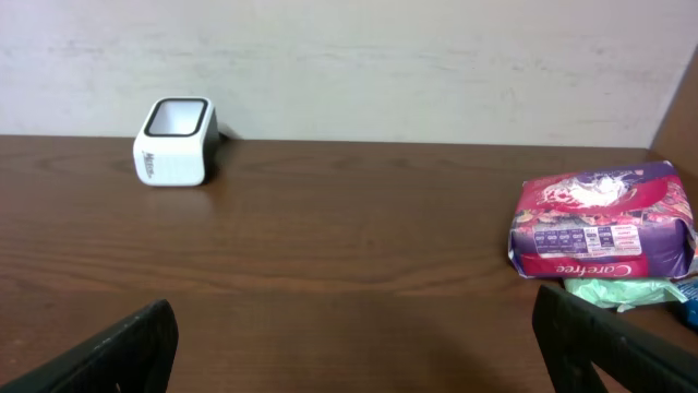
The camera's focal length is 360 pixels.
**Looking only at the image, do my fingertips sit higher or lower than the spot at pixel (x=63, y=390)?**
In the image, the fingertips appear higher than the spot at pixel (x=63, y=390).

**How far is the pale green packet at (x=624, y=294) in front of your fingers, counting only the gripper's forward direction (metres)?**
Something like 0.164 metres.

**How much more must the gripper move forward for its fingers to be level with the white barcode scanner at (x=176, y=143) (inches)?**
About 13.8 inches.

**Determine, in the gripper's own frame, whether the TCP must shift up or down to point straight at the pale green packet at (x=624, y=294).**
You'd move down.

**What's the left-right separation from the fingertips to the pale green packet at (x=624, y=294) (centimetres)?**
Just about 23.4 centimetres right.

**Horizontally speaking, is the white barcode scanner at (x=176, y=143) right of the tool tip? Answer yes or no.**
no

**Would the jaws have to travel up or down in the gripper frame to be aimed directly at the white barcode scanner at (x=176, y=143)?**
You'd move down.

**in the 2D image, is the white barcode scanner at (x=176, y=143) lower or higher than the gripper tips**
The white barcode scanner at (x=176, y=143) is higher in the 2D image.

